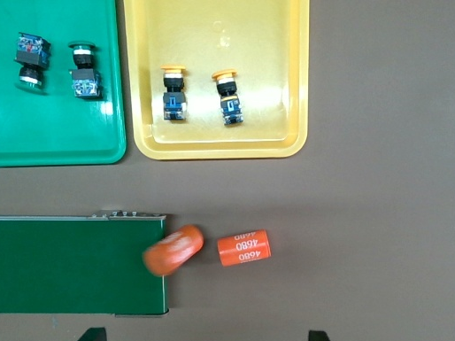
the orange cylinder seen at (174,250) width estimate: 4 cm
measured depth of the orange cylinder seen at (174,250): 50 cm
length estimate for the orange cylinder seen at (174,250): 10 cm
